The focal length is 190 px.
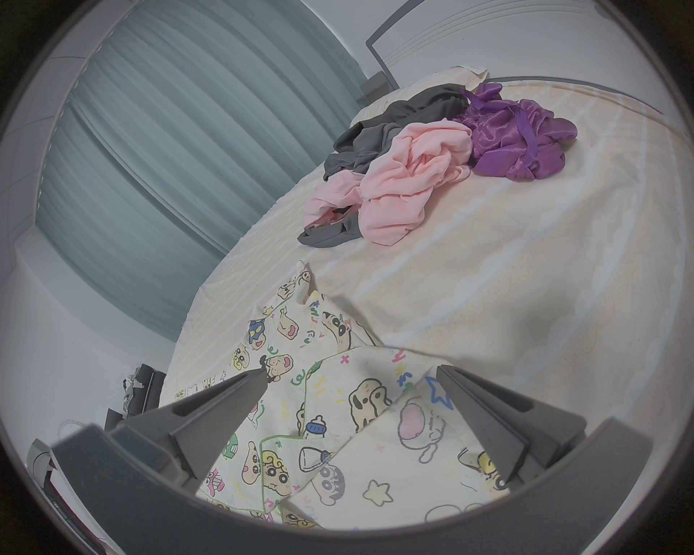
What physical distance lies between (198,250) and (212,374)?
1.430m

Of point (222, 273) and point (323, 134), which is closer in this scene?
point (222, 273)

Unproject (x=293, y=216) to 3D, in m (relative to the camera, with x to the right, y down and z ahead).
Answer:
(-0.175, -0.204, 0.590)

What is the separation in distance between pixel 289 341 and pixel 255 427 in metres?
0.119

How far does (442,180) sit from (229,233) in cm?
156.2

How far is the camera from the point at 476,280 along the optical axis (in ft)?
0.453

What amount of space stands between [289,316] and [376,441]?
6.39 inches

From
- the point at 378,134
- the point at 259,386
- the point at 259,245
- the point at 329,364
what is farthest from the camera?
the point at 259,245

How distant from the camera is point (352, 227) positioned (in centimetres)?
29.0

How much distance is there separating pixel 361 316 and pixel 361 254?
0.308 ft

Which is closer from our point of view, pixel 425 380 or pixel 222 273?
pixel 425 380

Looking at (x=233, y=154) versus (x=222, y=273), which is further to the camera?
(x=233, y=154)

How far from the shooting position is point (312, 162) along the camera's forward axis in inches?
48.34

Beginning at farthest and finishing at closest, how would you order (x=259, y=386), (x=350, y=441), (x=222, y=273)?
(x=222, y=273), (x=350, y=441), (x=259, y=386)

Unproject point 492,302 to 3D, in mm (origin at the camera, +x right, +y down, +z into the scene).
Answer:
(112, 19, 121)

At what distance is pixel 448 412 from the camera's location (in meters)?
0.095

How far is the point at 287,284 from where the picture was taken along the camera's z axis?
32.9cm

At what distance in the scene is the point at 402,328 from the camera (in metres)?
0.157

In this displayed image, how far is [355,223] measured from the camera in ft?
0.943

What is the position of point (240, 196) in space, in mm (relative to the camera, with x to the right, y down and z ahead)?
(-787, -607, 1204)

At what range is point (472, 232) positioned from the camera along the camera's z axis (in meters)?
0.166

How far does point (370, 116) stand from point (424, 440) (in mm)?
986

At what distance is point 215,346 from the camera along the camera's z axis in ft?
1.313
